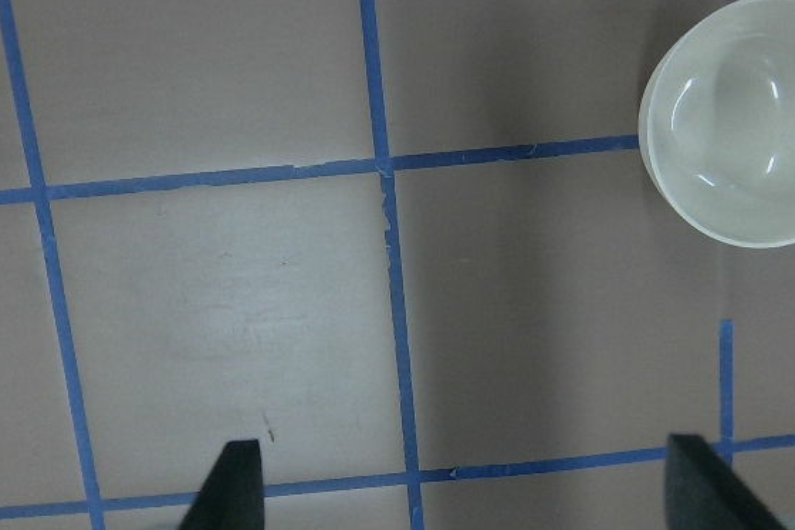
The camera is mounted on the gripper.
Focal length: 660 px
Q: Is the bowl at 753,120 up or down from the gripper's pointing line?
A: It's up in the gripper's frame.
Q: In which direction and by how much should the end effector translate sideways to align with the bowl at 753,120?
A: Roughly 22.6 cm to the right.
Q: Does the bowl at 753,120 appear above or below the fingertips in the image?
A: The bowl at 753,120 appears above the fingertips in the image.
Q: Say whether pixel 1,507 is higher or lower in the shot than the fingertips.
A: Pixel 1,507 is lower in the shot.
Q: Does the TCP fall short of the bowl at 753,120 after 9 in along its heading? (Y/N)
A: Y
